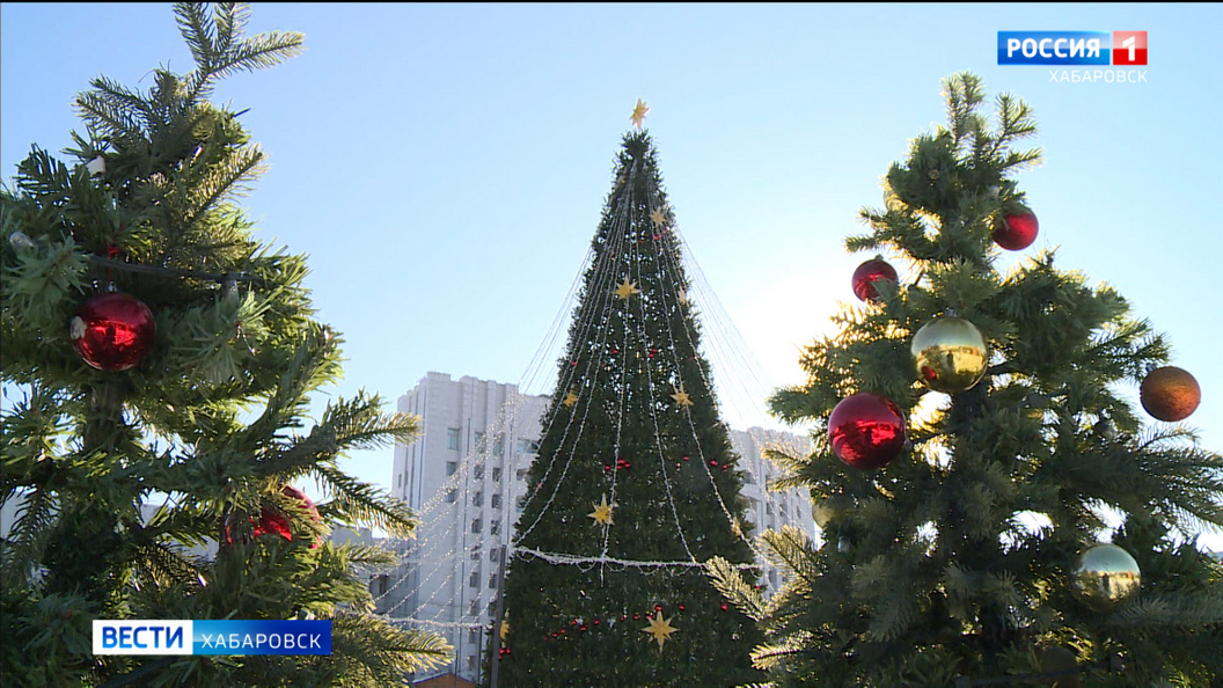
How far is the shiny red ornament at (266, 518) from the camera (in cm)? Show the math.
Opposite edges: (226, 544), (304, 492)
Real span ≈ 31.7 cm
Apparent span = √((304 − 226)² + (544 − 492)²) = 94 px
Focal length ≈ 880 px
Depth = focal length × real span / apparent span = 880 × 31.7 / 94 = 296.8 cm
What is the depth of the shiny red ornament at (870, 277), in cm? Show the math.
Opposite edges: (855, 295), (890, 264)
Real span ≈ 24.5 cm
Apparent span = √((890 − 855)² + (295 − 264)²) = 47 px
Depth = focal length × real span / apparent span = 880 × 24.5 / 47 = 458.7 cm
